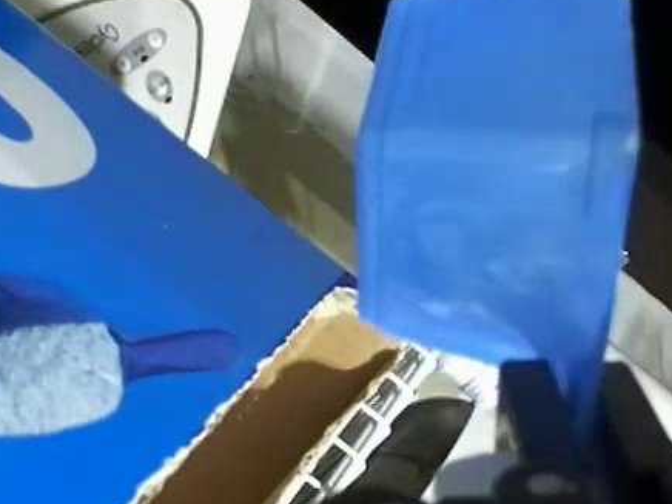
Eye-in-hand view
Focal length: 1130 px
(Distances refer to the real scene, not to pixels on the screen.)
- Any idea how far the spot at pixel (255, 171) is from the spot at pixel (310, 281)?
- ~647 millimeters
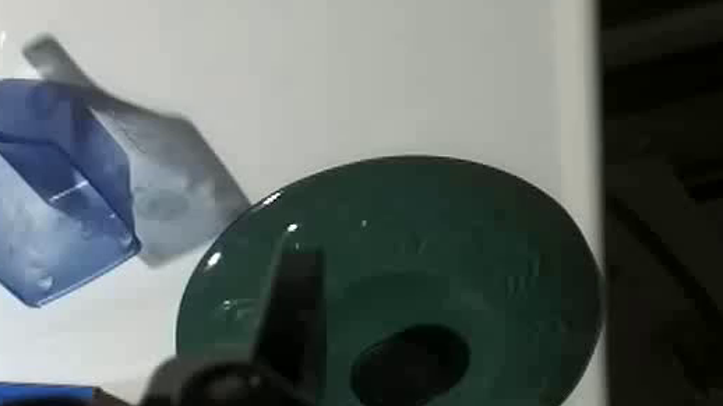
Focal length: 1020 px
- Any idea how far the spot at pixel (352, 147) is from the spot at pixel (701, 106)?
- ~1119 millimeters
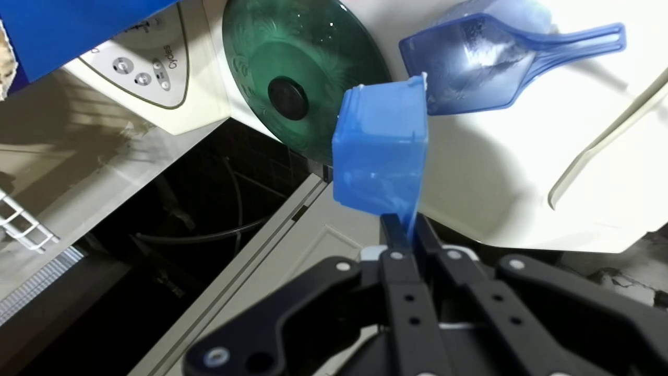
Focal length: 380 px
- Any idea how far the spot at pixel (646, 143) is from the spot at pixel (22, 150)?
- ~868 millimeters
